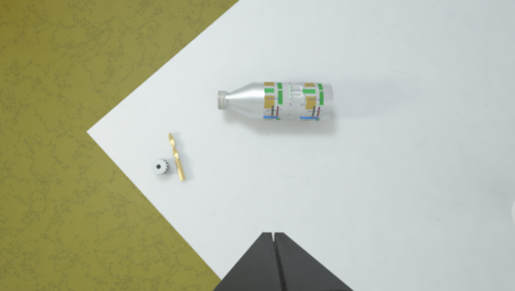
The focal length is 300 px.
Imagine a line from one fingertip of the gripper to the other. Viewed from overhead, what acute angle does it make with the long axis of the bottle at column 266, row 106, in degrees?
1 deg.
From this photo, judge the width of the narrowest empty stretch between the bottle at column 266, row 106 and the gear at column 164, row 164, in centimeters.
11.8 centimetres.
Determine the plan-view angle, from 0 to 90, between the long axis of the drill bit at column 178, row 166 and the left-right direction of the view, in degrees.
73 deg.
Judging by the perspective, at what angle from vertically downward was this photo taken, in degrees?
6 deg.
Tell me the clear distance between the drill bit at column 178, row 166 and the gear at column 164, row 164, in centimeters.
1.0 centimetres.
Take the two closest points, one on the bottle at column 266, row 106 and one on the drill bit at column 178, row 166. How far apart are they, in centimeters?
8.9 centimetres.
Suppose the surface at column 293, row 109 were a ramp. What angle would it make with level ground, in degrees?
37 deg.
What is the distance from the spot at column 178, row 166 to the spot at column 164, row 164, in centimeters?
2.2 centimetres.
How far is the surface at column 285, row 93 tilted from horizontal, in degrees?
11 deg.
